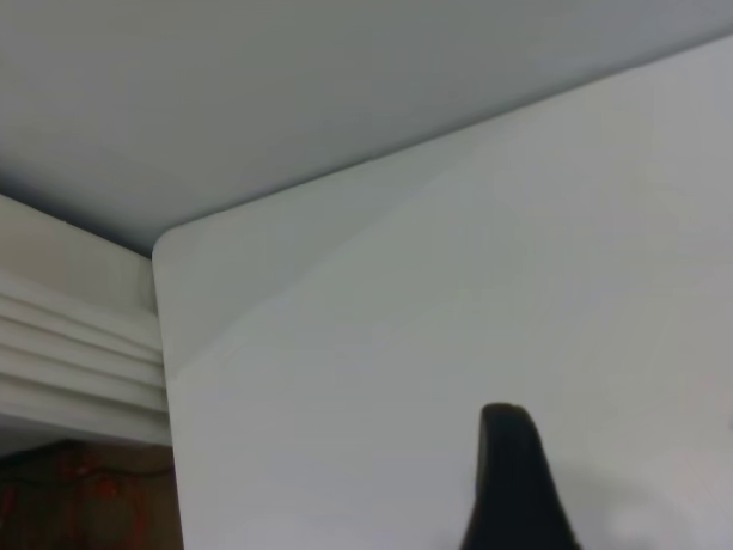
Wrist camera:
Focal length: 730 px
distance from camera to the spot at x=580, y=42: 0.676 meters
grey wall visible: Yes
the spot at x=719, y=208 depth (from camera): 0.648 meters
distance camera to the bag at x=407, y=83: Not found
